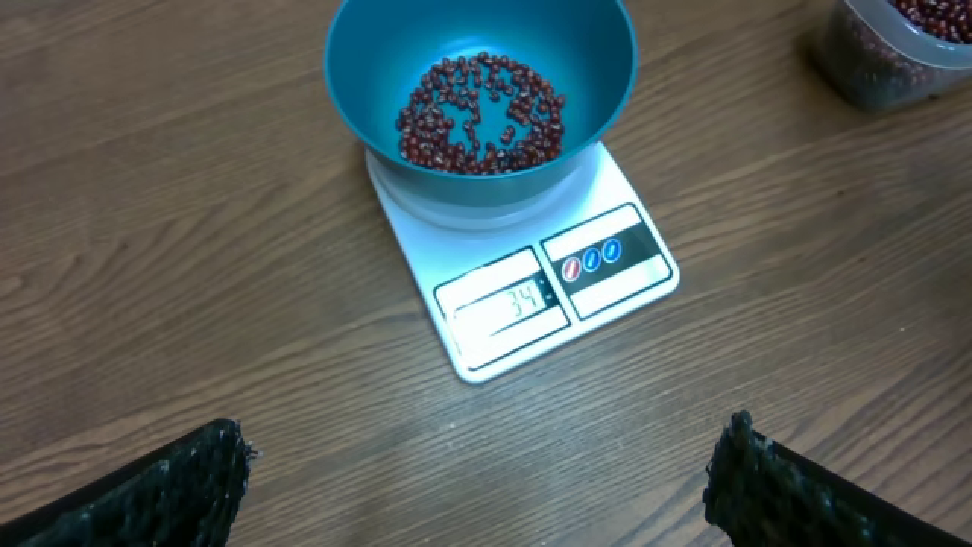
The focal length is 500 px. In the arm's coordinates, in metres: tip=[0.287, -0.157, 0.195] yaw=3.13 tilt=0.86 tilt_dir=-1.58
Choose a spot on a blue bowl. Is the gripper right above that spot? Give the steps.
Blue bowl: at (392, 37)
Spot straight below the gripper: (486, 471)
Error right in the image ~ -0.060 m
Error up in the image ~ 0.249 m
Image right, in the arm's axes = (cos(yaw), sin(yaw)) = (cos(3.13), sin(3.13)) = (-1.000, 0.012)
Image up, in the arm's axes = (-sin(yaw), cos(yaw)) = (-0.012, -1.000)
Move = error right * image right + error up * image up = -0.060 * (-1.000, 0.012) + 0.249 * (-0.012, -1.000) = (0.057, -0.250) m
New position = tip + move = (0.287, -0.157) + (0.057, -0.250) = (0.344, -0.407) m
Length of the move = sqrt(0.057**2 + (-0.250)**2) = 0.256 m
Lined up (within 0.02 m)? 0.256 >= 0.02, so no
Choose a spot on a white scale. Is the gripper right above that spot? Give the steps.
White scale: at (535, 268)
Spot straight below the gripper: (486, 471)
Error right in the image ~ 0.030 m
Error up in the image ~ 0.115 m
Image right, in the arm's axes = (cos(yaw), sin(yaw)) = (cos(3.13), sin(3.13)) = (-1.000, 0.012)
Image up, in the arm's axes = (-sin(yaw), cos(yaw)) = (-0.012, -1.000)
Move = error right * image right + error up * image up = 0.030 * (-1.000, 0.012) + 0.115 * (-0.012, -1.000) = (-0.031, -0.115) m
New position = tip + move = (0.287, -0.157) + (-0.031, -0.115) = (0.256, -0.272) m
Length of the move = sqrt((-0.031)**2 + (-0.115)**2) = 0.119 m
Lined up (within 0.02 m)? 0.119 >= 0.02, so no
